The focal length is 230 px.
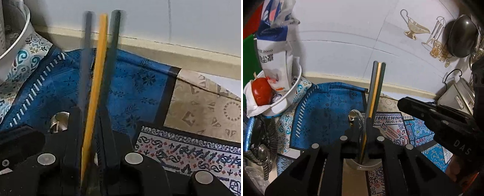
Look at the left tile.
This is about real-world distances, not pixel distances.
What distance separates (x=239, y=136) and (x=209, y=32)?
0.15 meters

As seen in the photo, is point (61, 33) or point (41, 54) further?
point (61, 33)

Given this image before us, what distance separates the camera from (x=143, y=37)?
340mm

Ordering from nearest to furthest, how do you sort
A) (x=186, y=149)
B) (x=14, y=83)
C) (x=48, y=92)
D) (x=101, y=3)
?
1. (x=186, y=149)
2. (x=101, y=3)
3. (x=14, y=83)
4. (x=48, y=92)

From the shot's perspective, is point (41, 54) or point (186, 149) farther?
point (41, 54)

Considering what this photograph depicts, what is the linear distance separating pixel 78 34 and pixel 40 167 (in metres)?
0.33

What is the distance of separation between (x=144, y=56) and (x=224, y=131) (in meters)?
0.17

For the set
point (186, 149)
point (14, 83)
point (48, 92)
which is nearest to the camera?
point (186, 149)

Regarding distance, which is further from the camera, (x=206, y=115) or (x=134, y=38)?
(x=134, y=38)

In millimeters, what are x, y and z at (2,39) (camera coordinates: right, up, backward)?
(-167, 80, -281)

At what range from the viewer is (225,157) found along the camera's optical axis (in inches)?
10.58

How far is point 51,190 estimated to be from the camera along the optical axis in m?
0.07

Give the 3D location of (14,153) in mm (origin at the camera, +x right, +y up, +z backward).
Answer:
(-64, -37, -126)

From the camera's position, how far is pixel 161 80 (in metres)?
0.35

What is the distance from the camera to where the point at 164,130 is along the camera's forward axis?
0.999 ft

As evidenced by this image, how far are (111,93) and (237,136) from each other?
200mm

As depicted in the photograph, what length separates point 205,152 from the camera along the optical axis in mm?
278

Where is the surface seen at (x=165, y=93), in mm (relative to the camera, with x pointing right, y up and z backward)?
(67, 6, -336)

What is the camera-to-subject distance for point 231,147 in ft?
0.90

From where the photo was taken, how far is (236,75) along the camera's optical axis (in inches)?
11.85

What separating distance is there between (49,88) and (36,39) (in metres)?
0.09

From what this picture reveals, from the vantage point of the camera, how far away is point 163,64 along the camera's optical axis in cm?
33.4

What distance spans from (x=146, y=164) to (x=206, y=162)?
22.3 centimetres
